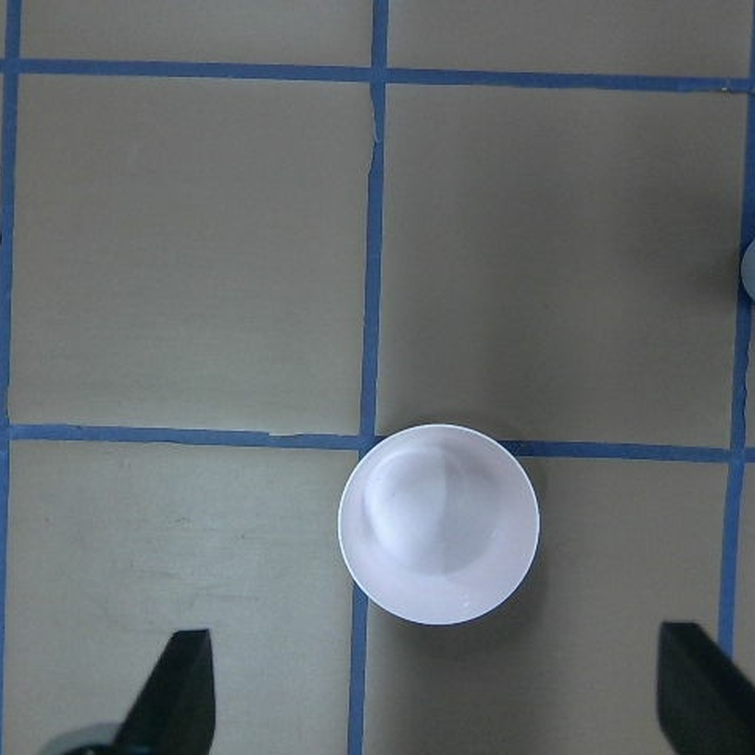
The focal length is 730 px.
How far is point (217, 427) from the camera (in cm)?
47.6
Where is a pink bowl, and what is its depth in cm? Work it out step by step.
Position in the image: (439, 522)
Opposite edges: (337, 524), (540, 524)
Apparent size = 540 − 337 = 203 px
Real size ≈ 12.4 cm
Depth = focal length × real size / apparent size = 730 × 12.4 / 203 = 44.6 cm
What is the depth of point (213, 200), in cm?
47.3
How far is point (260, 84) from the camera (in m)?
0.47
